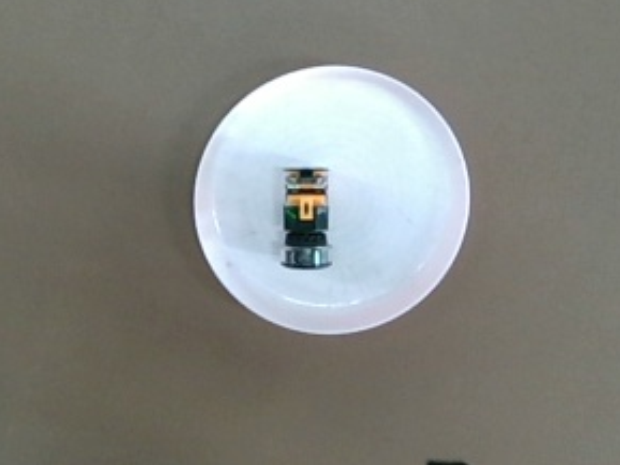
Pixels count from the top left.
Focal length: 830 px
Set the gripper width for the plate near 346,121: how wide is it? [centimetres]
18.5cm.
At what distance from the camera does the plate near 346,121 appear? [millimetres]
562mm.
